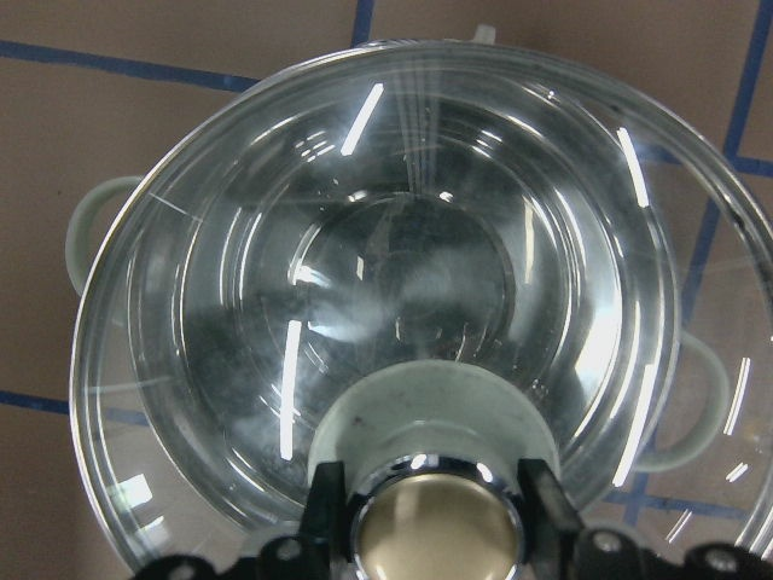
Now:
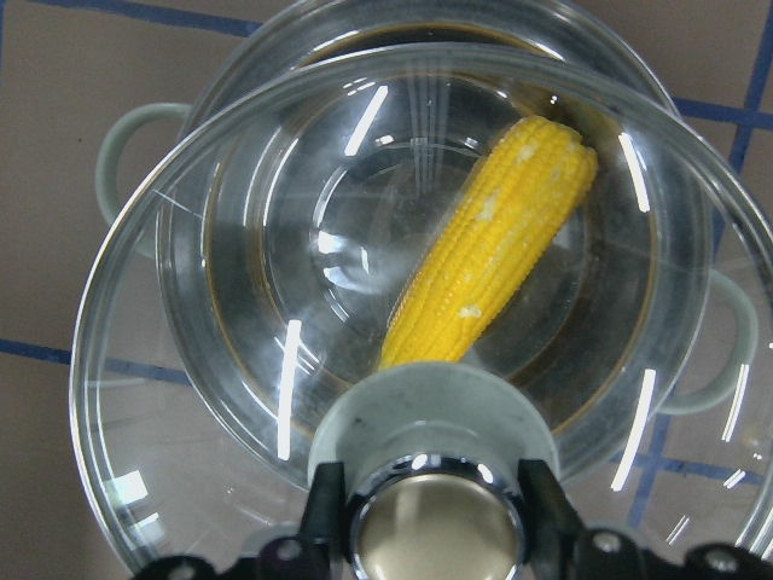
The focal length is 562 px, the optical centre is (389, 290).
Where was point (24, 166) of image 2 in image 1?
[4, 217]
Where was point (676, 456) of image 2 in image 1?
[659, 493]
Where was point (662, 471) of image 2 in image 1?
[645, 509]
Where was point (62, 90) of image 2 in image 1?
[40, 142]
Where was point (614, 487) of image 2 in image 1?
hidden
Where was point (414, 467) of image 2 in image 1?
moved
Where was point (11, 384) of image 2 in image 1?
out of view
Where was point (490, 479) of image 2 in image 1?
moved
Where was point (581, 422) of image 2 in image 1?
hidden
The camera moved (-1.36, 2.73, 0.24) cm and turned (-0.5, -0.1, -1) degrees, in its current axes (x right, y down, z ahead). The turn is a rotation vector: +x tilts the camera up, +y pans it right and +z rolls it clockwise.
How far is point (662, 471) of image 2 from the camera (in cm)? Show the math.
In image 1: (645, 509)
Lens distortion: small
Corrected for the turn = (645, 509) rotated by (0.5, 0.1, 1) degrees = (642, 508)
Shift in y = 508 - 471 = 37 px
Pixels from centre = 508 - 290 = 218 px
Depth = (focal length × move down - pixels from centre × move ahead) / shift = (562 × 2.73 - 218 × 0.24) / 37 = (1534.26 - 52.32) / 37 = 1481.94 / 37 = 40.1 cm
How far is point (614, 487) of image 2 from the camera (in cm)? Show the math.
In image 1: hidden, so can't triangulate
Depth by eye ≈ 40.5 cm
